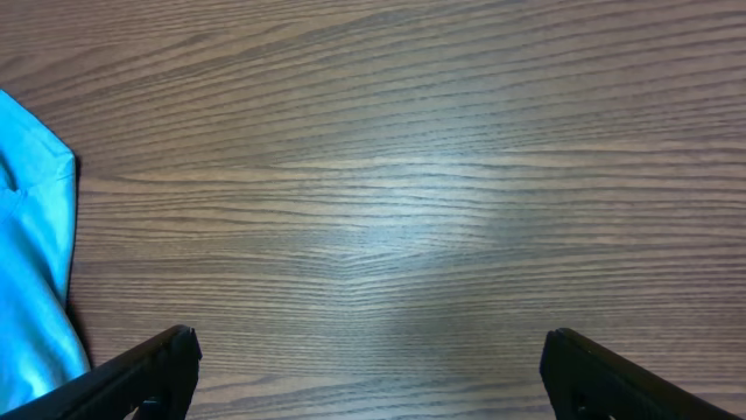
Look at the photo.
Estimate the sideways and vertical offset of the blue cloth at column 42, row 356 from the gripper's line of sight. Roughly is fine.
Left 10 in and down 6 in

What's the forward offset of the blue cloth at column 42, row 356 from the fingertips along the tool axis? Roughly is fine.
Approximately 6 in

